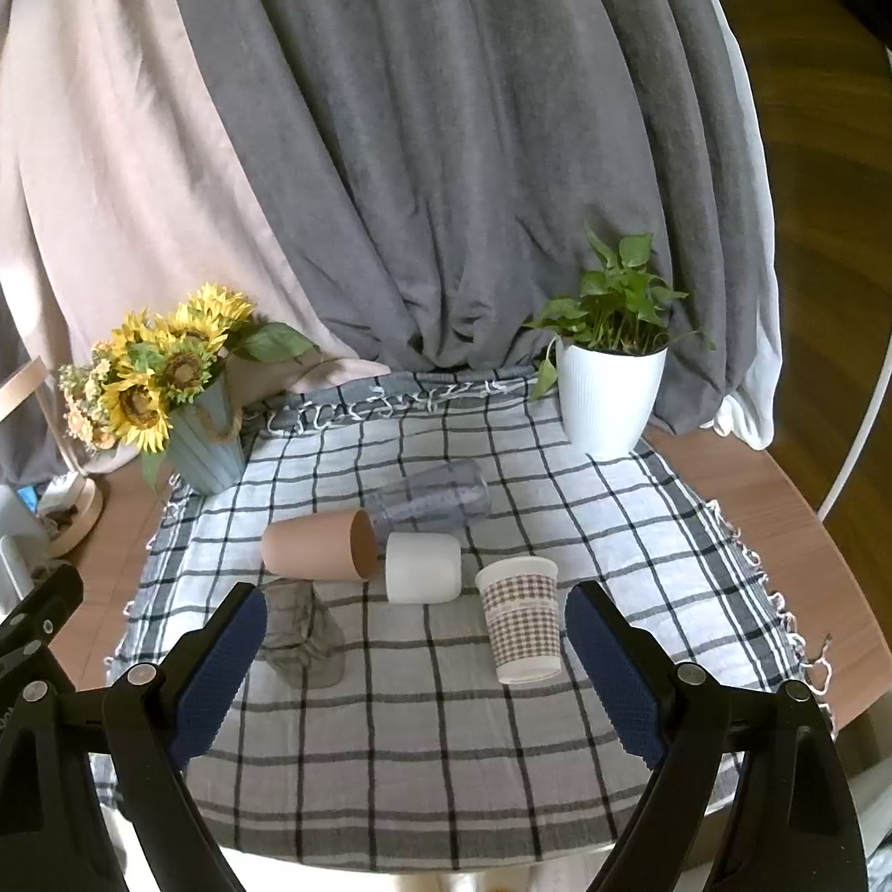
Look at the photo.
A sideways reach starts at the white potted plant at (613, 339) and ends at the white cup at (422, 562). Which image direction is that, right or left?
left
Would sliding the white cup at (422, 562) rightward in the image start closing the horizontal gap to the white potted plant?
yes
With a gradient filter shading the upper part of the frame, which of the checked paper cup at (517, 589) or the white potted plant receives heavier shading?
the white potted plant
